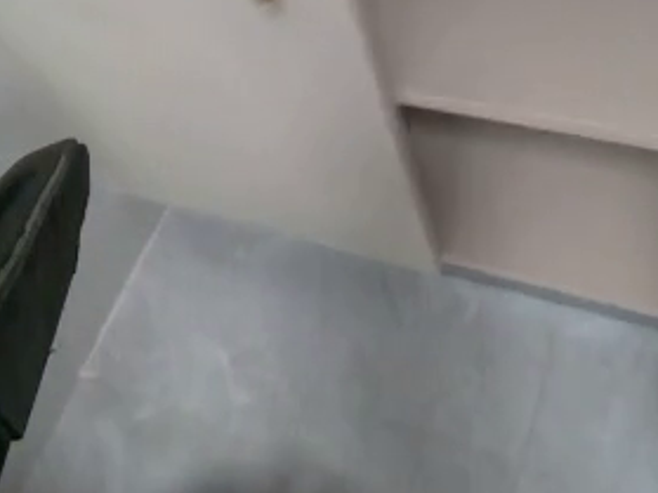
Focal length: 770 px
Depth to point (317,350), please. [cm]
94.6
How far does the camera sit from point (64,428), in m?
0.993
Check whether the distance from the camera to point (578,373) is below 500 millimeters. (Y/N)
N.
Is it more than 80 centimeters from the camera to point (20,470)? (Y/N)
Y.
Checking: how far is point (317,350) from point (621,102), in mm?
540
